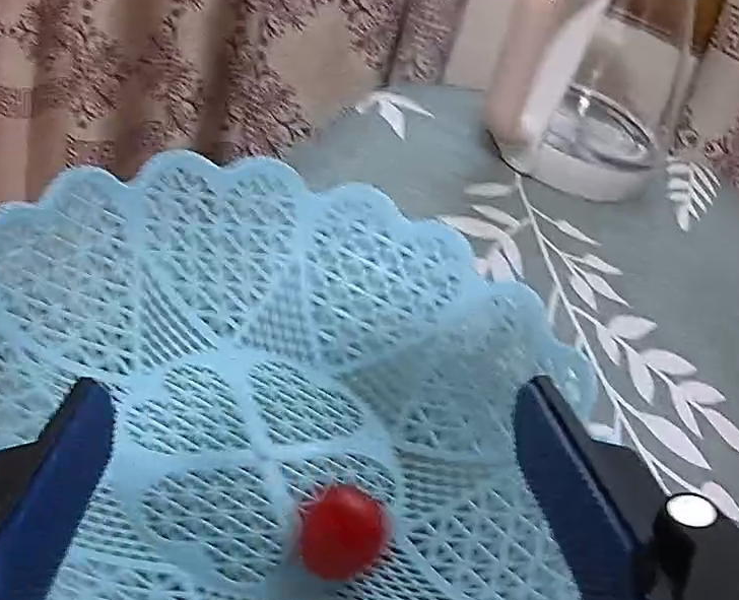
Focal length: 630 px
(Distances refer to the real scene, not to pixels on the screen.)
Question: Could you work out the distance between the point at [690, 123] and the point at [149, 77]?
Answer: The point at [149, 77] lies at a distance from the point at [690, 123] of about 64.3cm.

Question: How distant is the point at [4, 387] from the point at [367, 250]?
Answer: A straight line from the point at [367, 250] to the point at [4, 387] would be 15.6cm long.

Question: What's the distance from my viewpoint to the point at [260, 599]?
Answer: The point at [260, 599] sits 17.0cm from the camera.

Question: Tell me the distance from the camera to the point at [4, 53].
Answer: The range from the camera to the point at [4, 53] is 78.8cm.

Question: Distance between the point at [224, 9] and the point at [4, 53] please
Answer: The point at [4, 53] lies at a distance from the point at [224, 9] of about 42.2cm.

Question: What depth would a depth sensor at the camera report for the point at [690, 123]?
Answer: Seen from the camera, the point at [690, 123] lies at a depth of 56.0cm.

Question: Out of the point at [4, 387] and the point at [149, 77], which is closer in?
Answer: In this photo, of the point at [4, 387] and the point at [149, 77], the one closer to the camera is the point at [4, 387].

